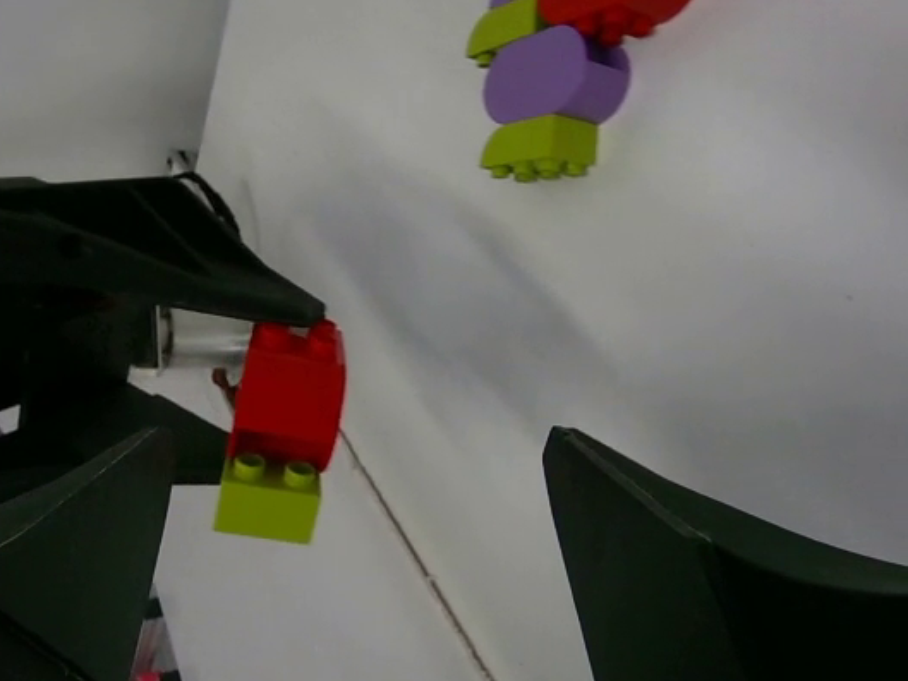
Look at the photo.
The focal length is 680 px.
To put the green lego seen at (268, 500) where the purple lego seen at (551, 71) is, should it go right or left in the photo?

Right.

Direction in the image for moving the purple lego seen at (551, 71) to the green lego seen at (268, 500)? Answer up or down.

Down.

